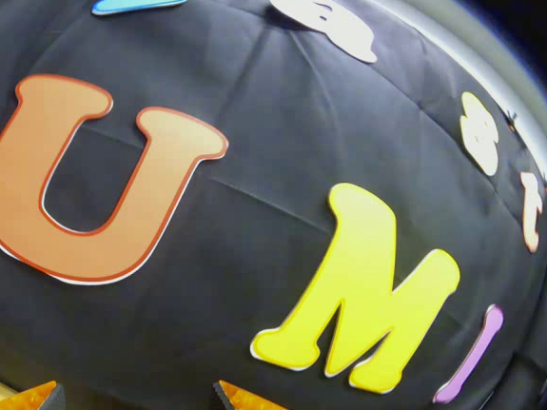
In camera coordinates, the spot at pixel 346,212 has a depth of 43 centimetres.
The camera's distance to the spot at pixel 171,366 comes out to 32 centimetres.
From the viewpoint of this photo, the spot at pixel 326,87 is 45 centimetres away.
